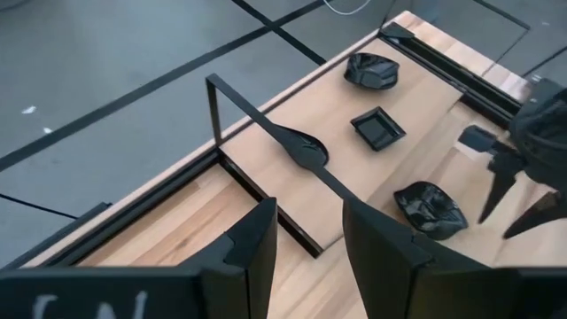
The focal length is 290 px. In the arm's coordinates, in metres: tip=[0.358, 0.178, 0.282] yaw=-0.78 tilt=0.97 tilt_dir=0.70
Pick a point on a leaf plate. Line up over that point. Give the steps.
Leaf plate: at (370, 68)
Where the gripper would land: (267, 310)
Offset right in the image ≈ 0.152 m
Offset up in the image ≈ 0.348 m
Image right, in the arm's axes = (cos(yaw), sin(yaw)) = (cos(-0.78), sin(-0.78)) = (0.711, -0.703)
Image up, in the arm's axes = (-sin(yaw), cos(yaw)) = (0.703, 0.711)
Move = offset right * image right + offset up * image up = 0.152 * (0.711, -0.703) + 0.348 * (0.703, 0.711) = (0.353, 0.141) m
Goal = tip + move = (0.358, 0.178) + (0.353, 0.141) = (0.711, 0.319) m
Distance to move = sqrt(0.353^2 + 0.141^2) = 0.380 m
Lined up before moving (within 0.02 m)? 0.380 >= 0.02, so no
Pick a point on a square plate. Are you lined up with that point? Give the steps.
Square plate: at (377, 127)
Where the gripper would land: (267, 310)
Offset right in the image ≈ 0.158 m
Offset up in the image ≈ 0.249 m
Image right, in the arm's axes = (cos(yaw), sin(yaw)) = (cos(-0.78), sin(-0.78)) = (0.711, -0.703)
Image up, in the arm's axes = (-sin(yaw), cos(yaw)) = (0.703, 0.711)
Move = offset right * image right + offset up * image up = 0.158 * (0.711, -0.703) + 0.249 * (0.703, 0.711) = (0.287, 0.066) m
Goal = tip + move = (0.358, 0.178) + (0.287, 0.066) = (0.645, 0.244) m
Distance to move = sqrt(0.287^2 + 0.066^2) = 0.294 m
Lined up (within 0.02 m)? 0.294 >= 0.02, so no
